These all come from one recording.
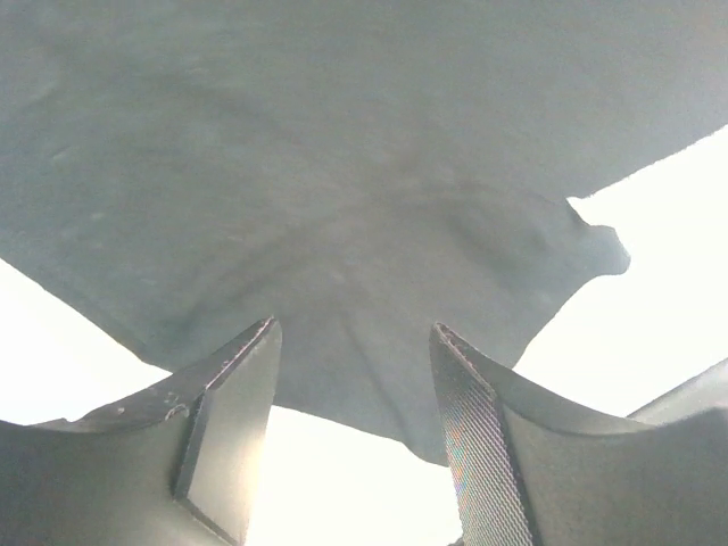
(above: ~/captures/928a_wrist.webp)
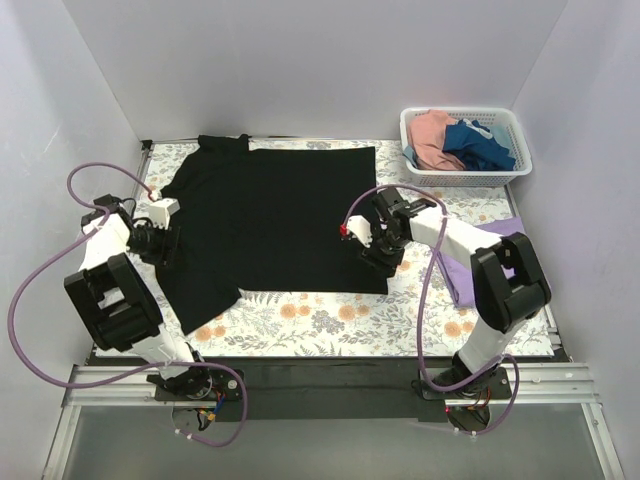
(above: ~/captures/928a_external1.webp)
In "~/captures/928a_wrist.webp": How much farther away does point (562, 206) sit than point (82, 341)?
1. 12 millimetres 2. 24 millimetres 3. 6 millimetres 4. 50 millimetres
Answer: 4
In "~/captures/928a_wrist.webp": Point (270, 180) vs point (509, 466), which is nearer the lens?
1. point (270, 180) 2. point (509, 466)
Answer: 2
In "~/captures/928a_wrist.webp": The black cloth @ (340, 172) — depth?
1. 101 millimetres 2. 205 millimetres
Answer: 2
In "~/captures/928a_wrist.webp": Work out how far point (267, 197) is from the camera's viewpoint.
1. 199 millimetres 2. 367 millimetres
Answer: 1
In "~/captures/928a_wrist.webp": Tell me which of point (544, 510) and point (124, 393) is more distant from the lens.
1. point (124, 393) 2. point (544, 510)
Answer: 1
